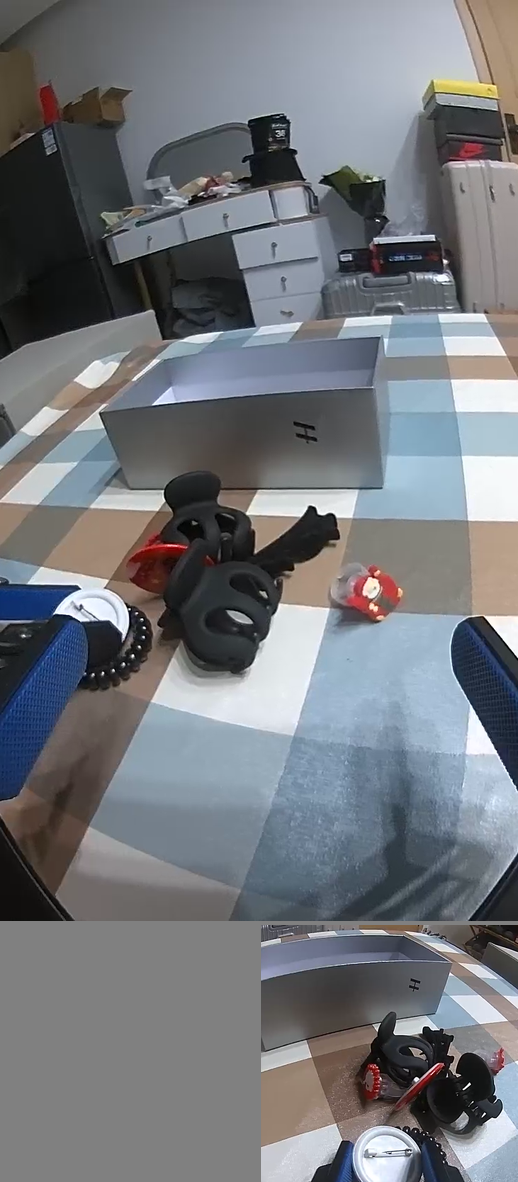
**Give the depth of the open silver box at (352,999) relative to the camera.**
7.1 in

**Estimate how far from the lens the red disc at (420,1087) is.**
5.0 in

**From where this photo was taken, how far away is the silver pin badge at (386,1168)?**
4.1 in

**What is the depth separation between pixel (415,1162) and pixel (374,939), the farther of the two?**
5.4 in

**Relative to the camera, is pixel (392,976) farther off than pixel (355,948)?**
no

**Straight-line distance, the red disc at (420,1087) to the silver pin badge at (386,1168)?**
1.9 in

